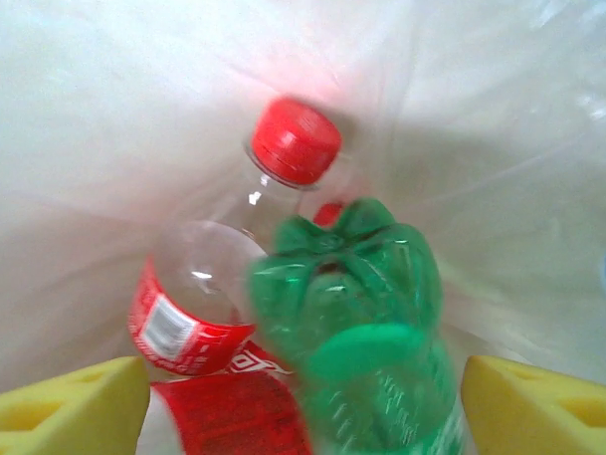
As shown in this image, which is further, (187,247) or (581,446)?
(187,247)

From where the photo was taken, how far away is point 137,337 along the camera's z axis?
0.595ft

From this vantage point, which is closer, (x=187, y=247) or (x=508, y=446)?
(x=508, y=446)

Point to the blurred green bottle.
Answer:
[362,318]

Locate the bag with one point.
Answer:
(98, 110)

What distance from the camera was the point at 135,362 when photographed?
8.6 cm

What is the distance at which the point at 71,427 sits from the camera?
0.063 m

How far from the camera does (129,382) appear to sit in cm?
8.4

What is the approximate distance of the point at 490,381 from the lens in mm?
80

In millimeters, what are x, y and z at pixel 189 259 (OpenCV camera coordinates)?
(-51, 14, 174)

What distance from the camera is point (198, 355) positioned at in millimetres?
172

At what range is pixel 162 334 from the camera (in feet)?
0.561

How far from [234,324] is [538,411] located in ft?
0.403

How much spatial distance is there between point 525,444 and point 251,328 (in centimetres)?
11.8

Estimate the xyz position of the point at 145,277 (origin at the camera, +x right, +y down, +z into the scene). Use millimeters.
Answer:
(-70, 22, 173)

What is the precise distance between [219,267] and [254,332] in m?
0.033

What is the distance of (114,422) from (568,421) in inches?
3.23

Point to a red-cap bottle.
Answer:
(204, 288)

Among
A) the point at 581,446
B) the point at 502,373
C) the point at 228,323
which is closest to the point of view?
the point at 581,446

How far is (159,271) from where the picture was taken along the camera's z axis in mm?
167
